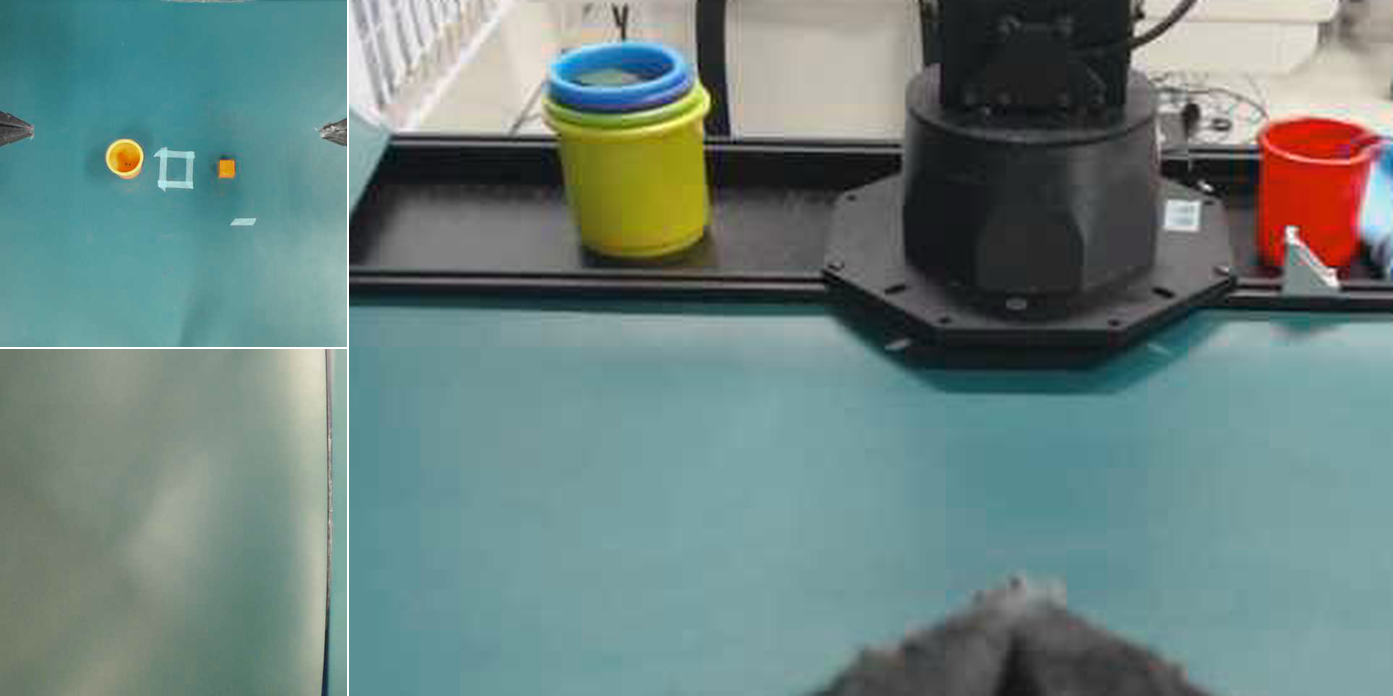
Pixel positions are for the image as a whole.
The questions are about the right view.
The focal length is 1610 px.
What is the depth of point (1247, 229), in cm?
96.5
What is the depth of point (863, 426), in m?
0.76
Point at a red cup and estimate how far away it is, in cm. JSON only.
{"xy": [1313, 183], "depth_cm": 88.7}
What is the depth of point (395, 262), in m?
0.90
